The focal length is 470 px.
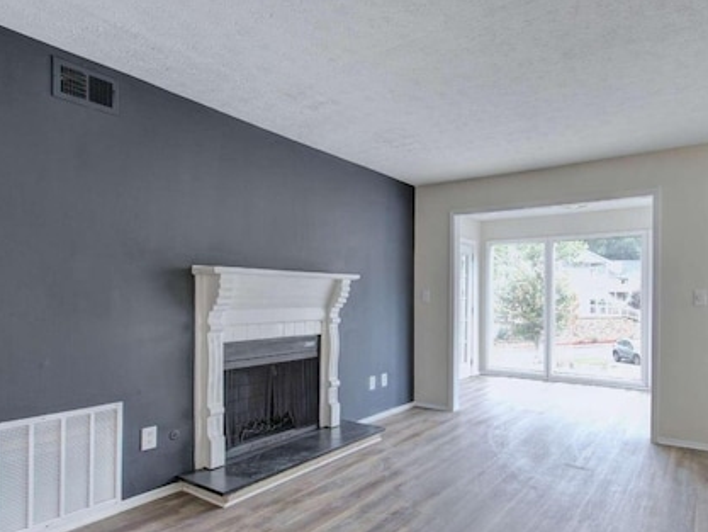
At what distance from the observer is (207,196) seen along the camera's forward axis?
339 centimetres

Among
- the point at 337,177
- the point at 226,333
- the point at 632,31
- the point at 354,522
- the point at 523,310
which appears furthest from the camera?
the point at 523,310

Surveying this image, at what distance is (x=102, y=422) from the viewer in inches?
110

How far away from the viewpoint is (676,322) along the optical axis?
3654 millimetres

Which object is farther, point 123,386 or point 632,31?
point 123,386

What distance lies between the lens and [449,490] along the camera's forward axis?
2.91 m

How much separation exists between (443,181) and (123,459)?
3.87 meters

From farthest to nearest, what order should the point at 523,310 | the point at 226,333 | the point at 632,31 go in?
the point at 523,310 > the point at 226,333 > the point at 632,31

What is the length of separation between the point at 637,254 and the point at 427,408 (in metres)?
3.56

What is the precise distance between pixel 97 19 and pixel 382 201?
2.97m

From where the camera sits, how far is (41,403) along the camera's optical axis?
2.58 meters

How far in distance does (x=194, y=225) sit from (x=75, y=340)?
3.25ft

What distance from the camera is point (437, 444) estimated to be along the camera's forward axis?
383cm

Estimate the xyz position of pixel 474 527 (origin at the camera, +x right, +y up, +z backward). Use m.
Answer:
(0.66, -1.43, -2.40)

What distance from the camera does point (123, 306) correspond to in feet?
9.57

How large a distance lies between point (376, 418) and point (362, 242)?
1.78m

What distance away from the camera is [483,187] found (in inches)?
194

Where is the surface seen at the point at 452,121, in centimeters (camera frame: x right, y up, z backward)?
(73, 103, -342)

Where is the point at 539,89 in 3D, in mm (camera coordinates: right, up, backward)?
(1139, 1070, -2823)

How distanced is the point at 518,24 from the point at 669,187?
2520 millimetres

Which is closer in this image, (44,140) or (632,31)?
(632,31)

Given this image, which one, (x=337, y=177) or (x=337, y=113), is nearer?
(x=337, y=113)

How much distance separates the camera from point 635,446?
11.7ft
